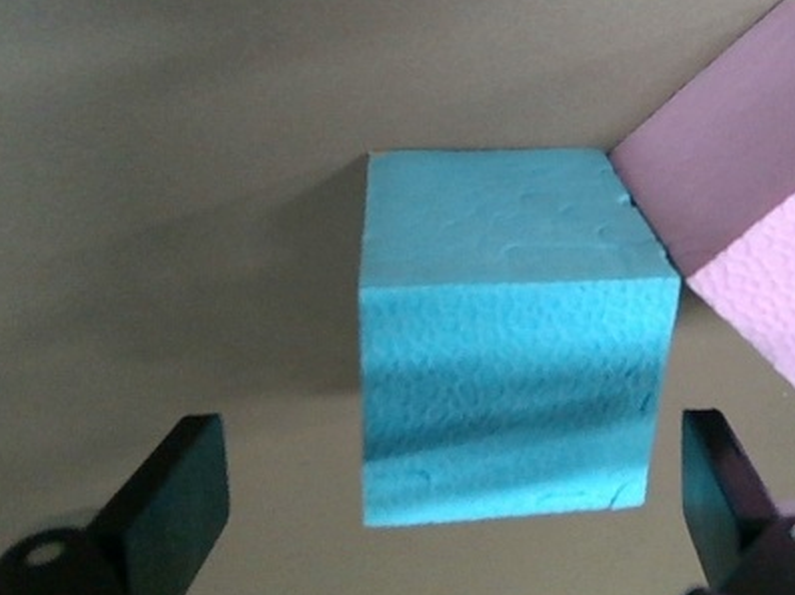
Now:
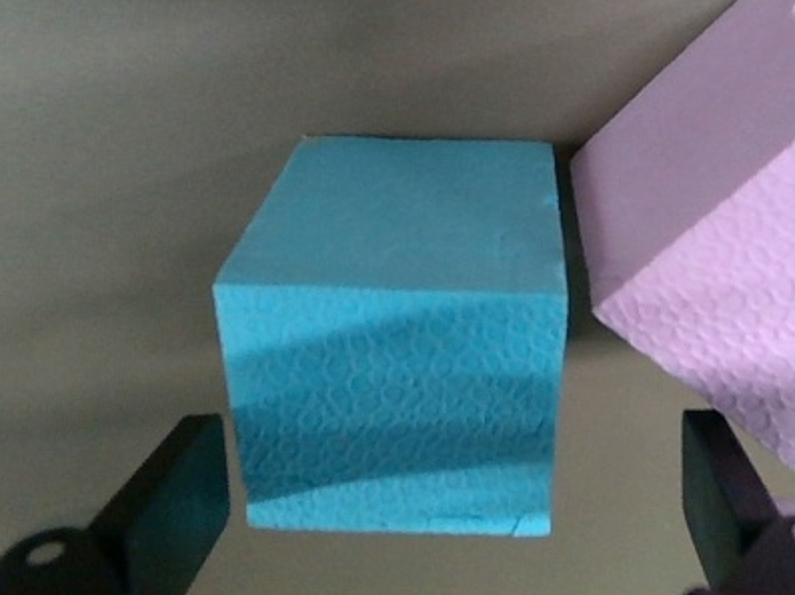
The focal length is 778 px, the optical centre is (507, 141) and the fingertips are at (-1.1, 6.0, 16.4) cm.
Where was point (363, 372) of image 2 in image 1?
[491, 363]
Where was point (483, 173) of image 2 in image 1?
[554, 177]
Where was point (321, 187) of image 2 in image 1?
[413, 197]
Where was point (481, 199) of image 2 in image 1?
[563, 200]
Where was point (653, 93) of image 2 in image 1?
[691, 96]
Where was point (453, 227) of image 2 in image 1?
[551, 225]
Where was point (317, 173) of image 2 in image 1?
[402, 184]
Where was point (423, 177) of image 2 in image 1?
[502, 183]
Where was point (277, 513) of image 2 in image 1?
[393, 509]
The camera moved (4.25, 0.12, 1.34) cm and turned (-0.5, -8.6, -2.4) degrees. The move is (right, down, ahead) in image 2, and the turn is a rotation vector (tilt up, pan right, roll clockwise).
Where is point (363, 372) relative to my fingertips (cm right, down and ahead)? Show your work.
In image 1: (491, 363)
Lens distortion: small
Without the rotation = (491, 363) rotated by (0.5, 8.6, 2.4) degrees = (599, 359)
Disparity in x = 599 − 363 = 236 px
Pixels from centre = 599 − 507 = 92 px
Depth = (focal length × move right − pixels from centre × move ahead) ÷ disparity = (778 × 4.25 − 92 × 1.34) ÷ 236 = (3306.5 − 123.28) ÷ 236 = 3183.22 ÷ 236 = 13.5 cm
Right of the camera = (x − centre x) × depth ÷ focal length = (363 − 507) × 13.5 ÷ 778 = -2.5 cm
Down from the camera = (y − centre y) × depth ÷ focal length = (372 − 141) × 13.5 ÷ 778 = 4.0 cm
Offset = (right, down, depth) − fingertips = (-2.5, 4.0, 13.5) − (-1.1, 6.0, 16.4) = (-1.4, -2.0, -2.9) cm
Would the fingertips close on that exact spot? no
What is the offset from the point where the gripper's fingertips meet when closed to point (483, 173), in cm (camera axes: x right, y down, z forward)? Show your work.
In image 1: (554, 177)
Lens distortion: small
Without the rotation = (554, 177) rotated by (0.5, 8.6, 2.4) degrees = (672, 175)
Disparity in x = 672 − 483 = 189 px
Pixels from centre = 672 − 507 = 165 px
Depth = (focal length × move right − pixels from centre × move ahead) ÷ disparity = (778 × 4.25 − 165 × 1.34) ÷ 189 = (3306.5 − 221.1) ÷ 189 = 3085.4 ÷ 189 = 16.3 cm
Right of the camera = (x − centre x) × depth ÷ focal length = (483 − 507) × 16.3 ÷ 778 = -0.5 cm
Down from the camera = (y − centre y) × depth ÷ focal length = (173 − 141) × 16.3 ÷ 778 = 0.7 cm
Offset = (right, down, depth) − fingertips = (-0.5, 0.7, 16.3) − (-1.1, 6.0, 16.4) = (0.6, -5.3, -0.1) cm
Would the fingertips close on that exact spot? no
